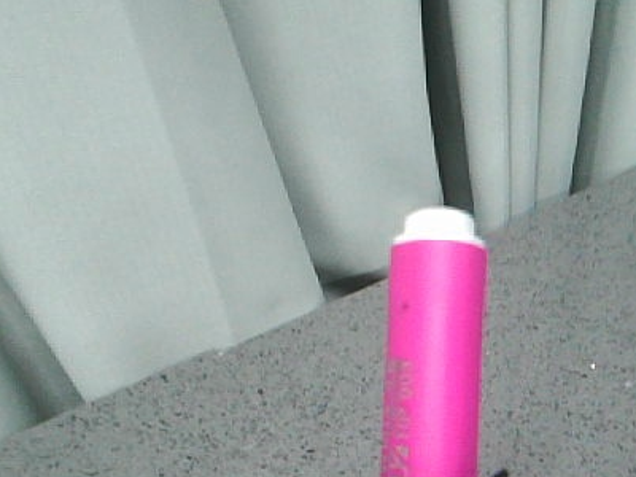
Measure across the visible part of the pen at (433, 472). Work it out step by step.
True span ~ 1.2 cm
Endpoints: (382, 470), (475, 474)
Span in the image = sqrt((475 - 382)**2 + (474 - 470)**2) = 93 px
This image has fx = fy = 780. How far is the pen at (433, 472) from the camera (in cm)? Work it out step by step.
Distance = focal length * true span / span in the image = 780 * 1.2 / 93 = 10.1 cm
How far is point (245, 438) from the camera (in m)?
0.342
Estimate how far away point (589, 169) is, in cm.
52.3
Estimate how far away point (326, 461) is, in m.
0.332
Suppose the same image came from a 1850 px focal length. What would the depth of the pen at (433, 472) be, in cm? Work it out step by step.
Distance = focal length * true span / span in the image = 1850 * 1.2 / 93 = 23.9 cm
